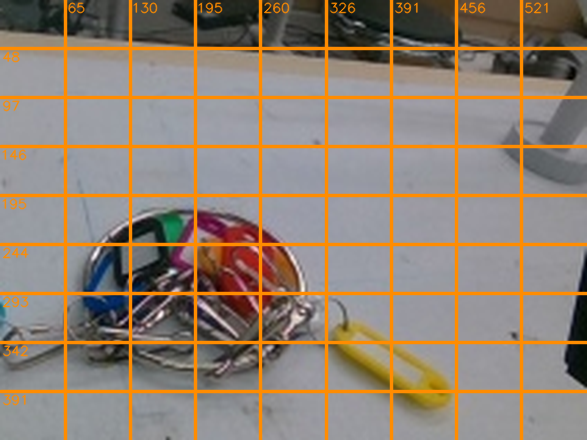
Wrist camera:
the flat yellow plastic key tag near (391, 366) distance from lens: 9 inches
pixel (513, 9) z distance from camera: 117 inches
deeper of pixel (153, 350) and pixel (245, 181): pixel (245, 181)
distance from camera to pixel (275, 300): 9 inches
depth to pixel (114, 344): 8 inches
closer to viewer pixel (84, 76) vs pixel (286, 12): pixel (84, 76)
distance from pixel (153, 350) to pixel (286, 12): 81 inches
